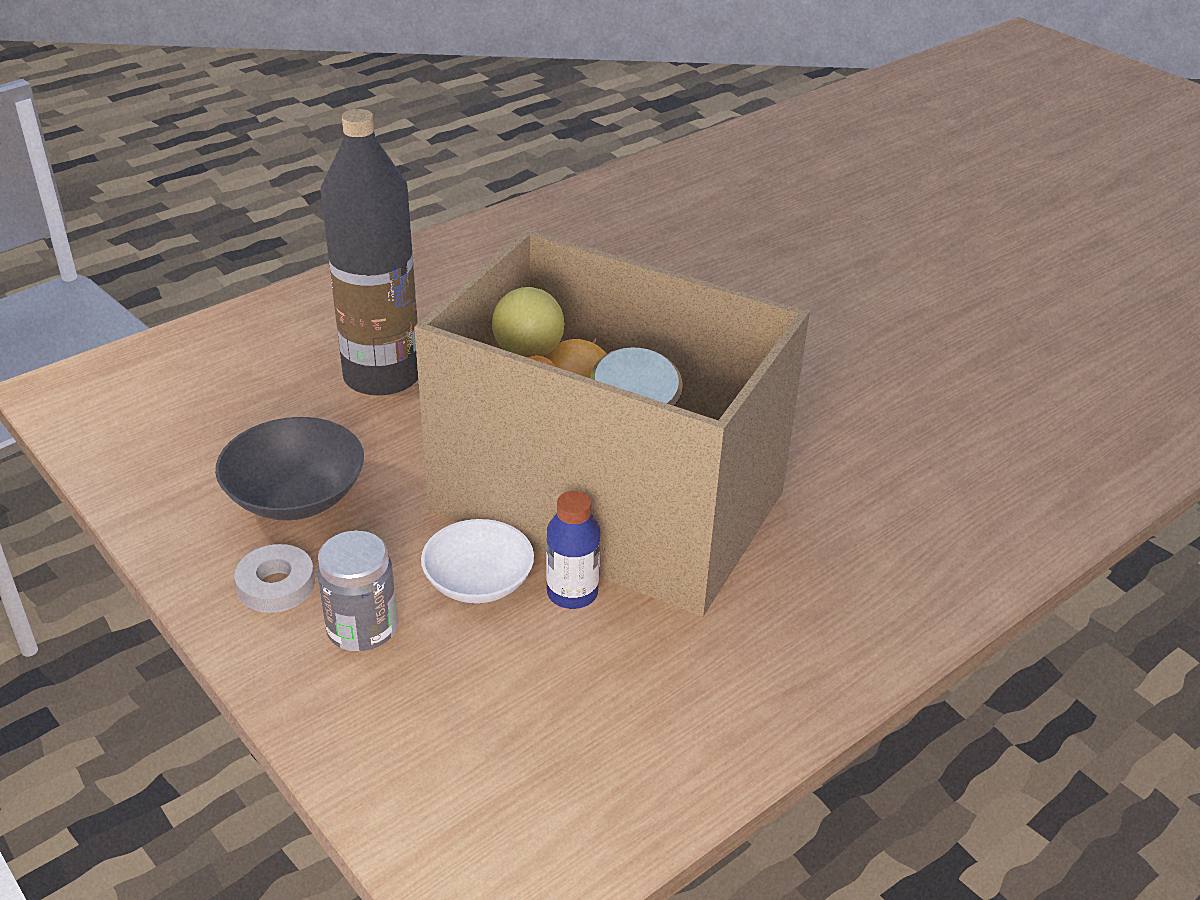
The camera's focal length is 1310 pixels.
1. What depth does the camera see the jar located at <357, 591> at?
1.11m
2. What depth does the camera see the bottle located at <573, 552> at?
1.17m
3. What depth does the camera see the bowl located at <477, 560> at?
1.25m
